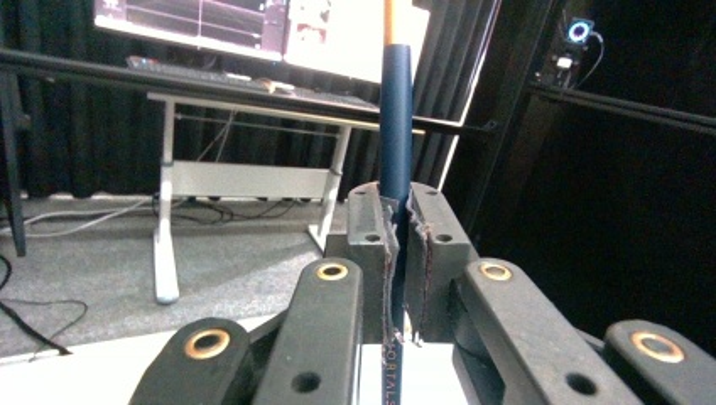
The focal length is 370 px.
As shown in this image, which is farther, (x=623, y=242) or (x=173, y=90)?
(x=623, y=242)

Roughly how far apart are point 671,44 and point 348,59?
1.086m

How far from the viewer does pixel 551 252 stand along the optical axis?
130.0 cm

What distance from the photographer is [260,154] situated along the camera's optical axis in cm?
193.1

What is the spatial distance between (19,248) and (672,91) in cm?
205.6

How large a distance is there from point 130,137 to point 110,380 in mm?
1737

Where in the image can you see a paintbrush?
(395, 127)

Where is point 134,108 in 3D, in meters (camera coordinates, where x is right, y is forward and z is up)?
(-1.055, 1.717, 0.445)

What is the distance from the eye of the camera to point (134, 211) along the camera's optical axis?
181.4 cm

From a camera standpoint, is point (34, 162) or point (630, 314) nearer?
point (630, 314)

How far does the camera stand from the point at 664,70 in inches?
41.11

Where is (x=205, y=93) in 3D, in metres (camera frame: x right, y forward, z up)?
(-0.374, 0.895, 0.269)

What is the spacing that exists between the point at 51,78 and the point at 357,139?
1.697 metres

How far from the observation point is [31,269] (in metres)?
1.309

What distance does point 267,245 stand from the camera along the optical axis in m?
1.813

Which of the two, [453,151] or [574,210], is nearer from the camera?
[574,210]

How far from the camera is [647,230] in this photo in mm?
1046

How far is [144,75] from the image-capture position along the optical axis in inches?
32.35
